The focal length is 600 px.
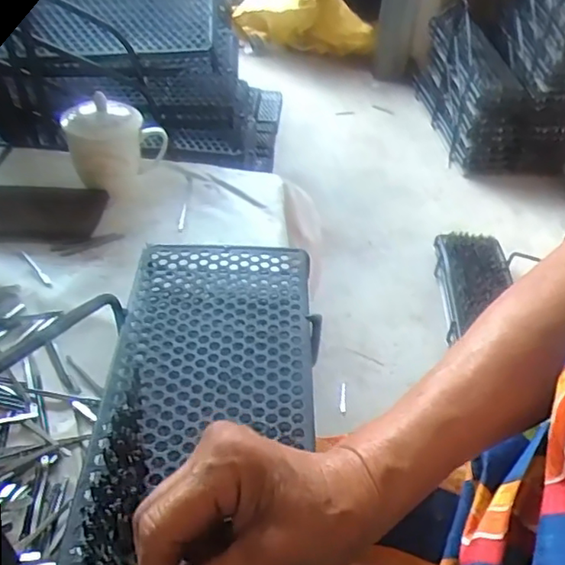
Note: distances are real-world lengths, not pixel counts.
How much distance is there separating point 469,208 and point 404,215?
19.6cm

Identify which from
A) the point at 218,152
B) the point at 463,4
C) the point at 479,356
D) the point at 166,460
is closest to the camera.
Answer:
the point at 479,356

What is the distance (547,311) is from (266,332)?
0.21 metres

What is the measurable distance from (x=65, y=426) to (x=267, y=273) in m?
0.21

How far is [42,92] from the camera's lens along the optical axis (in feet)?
2.56

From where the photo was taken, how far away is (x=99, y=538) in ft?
1.10

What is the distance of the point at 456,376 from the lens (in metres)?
0.32

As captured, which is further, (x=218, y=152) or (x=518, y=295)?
(x=218, y=152)

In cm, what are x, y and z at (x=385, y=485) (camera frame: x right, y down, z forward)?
(4.9, 9.6, 28.3)

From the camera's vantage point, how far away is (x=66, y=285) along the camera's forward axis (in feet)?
1.94

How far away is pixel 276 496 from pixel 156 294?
27.1 centimetres

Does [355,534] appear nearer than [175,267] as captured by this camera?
Yes

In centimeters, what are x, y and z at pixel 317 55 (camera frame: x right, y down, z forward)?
(15.3, -100.3, 264.5)

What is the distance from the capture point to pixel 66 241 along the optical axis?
64.9cm

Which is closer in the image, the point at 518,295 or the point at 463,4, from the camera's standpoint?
the point at 518,295

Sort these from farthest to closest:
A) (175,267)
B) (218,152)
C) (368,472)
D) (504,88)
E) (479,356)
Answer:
(504,88), (218,152), (175,267), (479,356), (368,472)

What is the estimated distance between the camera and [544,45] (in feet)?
5.75

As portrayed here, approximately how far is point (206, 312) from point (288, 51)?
2.48 meters

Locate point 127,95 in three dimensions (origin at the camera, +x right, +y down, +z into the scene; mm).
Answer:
(-209, -253, 810)

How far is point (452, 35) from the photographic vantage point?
6.987ft

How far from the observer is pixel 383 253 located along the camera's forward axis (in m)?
1.62

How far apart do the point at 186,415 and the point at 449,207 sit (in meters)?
1.50

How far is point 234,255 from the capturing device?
534 millimetres
